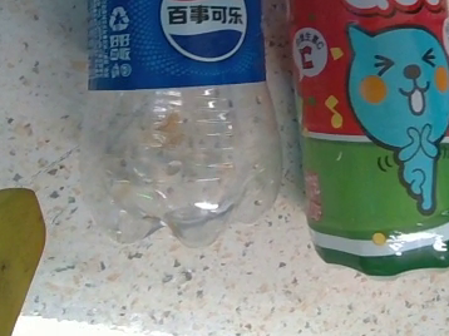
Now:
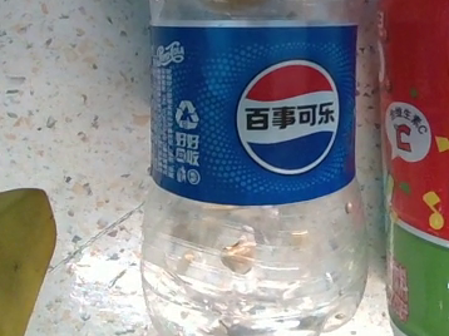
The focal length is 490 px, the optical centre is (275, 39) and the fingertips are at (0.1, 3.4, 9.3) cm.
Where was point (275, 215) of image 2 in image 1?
[196, 96]
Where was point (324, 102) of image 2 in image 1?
[233, 6]
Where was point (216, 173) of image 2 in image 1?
[144, 63]
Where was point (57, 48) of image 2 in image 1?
[0, 0]
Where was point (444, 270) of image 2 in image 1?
[346, 162]
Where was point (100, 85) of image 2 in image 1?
[41, 34]
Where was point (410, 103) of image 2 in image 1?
[310, 26]
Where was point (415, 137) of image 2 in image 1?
[315, 53]
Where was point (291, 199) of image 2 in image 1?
[209, 83]
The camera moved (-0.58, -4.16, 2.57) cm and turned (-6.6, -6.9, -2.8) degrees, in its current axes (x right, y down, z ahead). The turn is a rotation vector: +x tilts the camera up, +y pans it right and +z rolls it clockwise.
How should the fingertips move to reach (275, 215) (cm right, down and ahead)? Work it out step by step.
Match in image 1: (196, 96)
Lens distortion: small
Corrected for the turn = (196, 96) rotated by (6.6, 6.9, 2.8) degrees = (255, 36)
Disparity in y = 36 - 215 = -179 px
Pixels from centre = 36 - 39 = -3 px
Depth = (focal length · move down - pixels from centre · move ahead) / disparity = (490 · (-4.16) - (-3) · 2.57) / (-179) = (-2038.4 - (-7.71)) / (-179) = -2030.69 / (-179) = 11.3 cm
Right of the camera = (x - centre x) · depth / focal length = (275 - 275) · 11.3 / 490 = 0.0 cm
Down from the camera = (y - centre y) · depth / focal length = (215 - 39) · 11.3 / 490 = 4.1 cm
From the fingertips = (right, down, depth) - fingertips = (0.0, 4.1, 11.3) - (0.1, 3.4, 9.3) = (-0.1, 0.7, 2.0) cm
Would the fingertips close on that exact spot? maybe
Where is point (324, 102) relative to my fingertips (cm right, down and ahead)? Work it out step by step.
Match in image 1: (233, 6)
Lens distortion: small
Corrected for the turn = (233, 6) rotated by (6.6, 6.9, 2.8) degrees = (295, -52)
Disparity in y = -52 - 102 = -154 px
Pixels from centre = -52 - 39 = -91 px
Depth = (focal length · move down - pixels from centre · move ahead) / disparity = (490 · (-4.16) - (-91) · 2.57) / (-154) = (-2038.4 - (-233.87)) / (-154) = -1804.53 / (-154) = 11.7 cm
Right of the camera = (x - centre x) · depth / focal length = (324 - 275) · 11.7 / 490 = 1.2 cm
Down from the camera = (y - centre y) · depth / focal length = (102 - 39) · 11.7 / 490 = 1.5 cm
From the fingertips = (right, down, depth) - fingertips = (1.2, 1.5, 11.7) - (0.1, 3.4, 9.3) = (1.1, -1.9, 2.4) cm
Would the fingertips close on that exact spot? no
